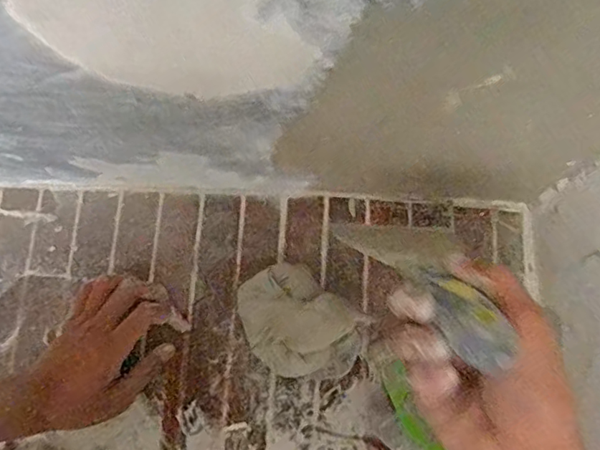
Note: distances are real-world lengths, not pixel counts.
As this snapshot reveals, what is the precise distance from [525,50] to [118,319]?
362mm

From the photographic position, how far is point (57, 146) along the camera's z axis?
0.391 metres

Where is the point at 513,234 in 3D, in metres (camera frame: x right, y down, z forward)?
(0.203, 0.009, 0.489)

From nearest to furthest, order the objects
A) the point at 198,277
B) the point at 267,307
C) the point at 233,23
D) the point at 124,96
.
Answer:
the point at 233,23 < the point at 124,96 < the point at 267,307 < the point at 198,277

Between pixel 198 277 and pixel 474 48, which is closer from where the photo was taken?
pixel 474 48

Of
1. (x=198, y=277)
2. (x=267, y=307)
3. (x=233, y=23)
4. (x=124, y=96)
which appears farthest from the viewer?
(x=198, y=277)

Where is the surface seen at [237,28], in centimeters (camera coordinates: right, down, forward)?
(-2.9, -9.1, 23.6)

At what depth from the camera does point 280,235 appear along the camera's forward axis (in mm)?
491

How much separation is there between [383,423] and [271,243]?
0.190 metres

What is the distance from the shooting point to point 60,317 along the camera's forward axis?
1.557ft

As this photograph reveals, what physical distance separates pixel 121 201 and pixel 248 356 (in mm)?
194

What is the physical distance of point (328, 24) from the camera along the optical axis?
0.231 metres

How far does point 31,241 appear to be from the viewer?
1.631ft

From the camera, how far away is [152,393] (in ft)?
1.503

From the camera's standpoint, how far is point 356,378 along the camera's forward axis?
1.507ft

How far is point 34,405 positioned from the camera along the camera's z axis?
0.406 m

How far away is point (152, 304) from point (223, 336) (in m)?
0.072

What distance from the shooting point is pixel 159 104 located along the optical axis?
1.025 ft

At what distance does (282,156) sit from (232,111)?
8.4 cm

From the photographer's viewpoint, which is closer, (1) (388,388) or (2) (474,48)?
(2) (474,48)

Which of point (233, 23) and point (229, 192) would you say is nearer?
point (233, 23)

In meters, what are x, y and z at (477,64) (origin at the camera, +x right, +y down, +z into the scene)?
(0.090, -0.082, 0.261)

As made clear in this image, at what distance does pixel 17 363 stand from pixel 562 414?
0.442m
